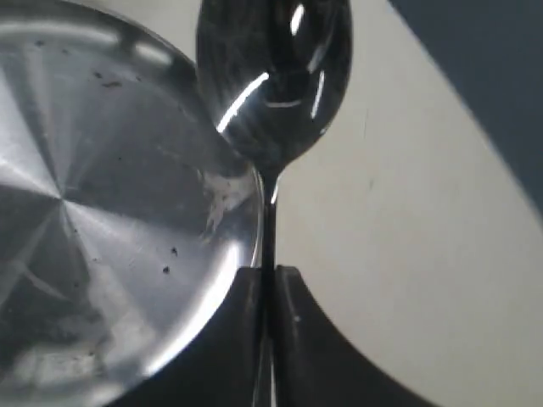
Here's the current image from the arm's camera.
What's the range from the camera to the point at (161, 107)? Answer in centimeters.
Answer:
29.5
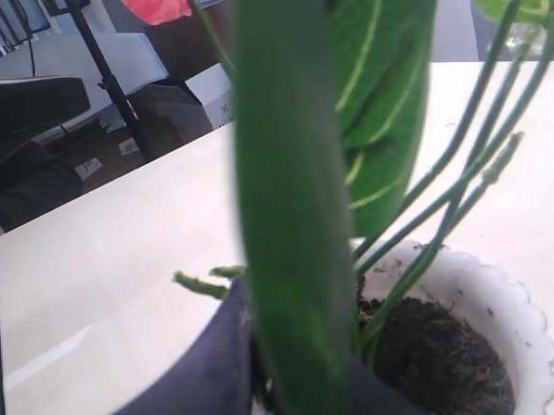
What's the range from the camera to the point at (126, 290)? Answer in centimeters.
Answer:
40.9
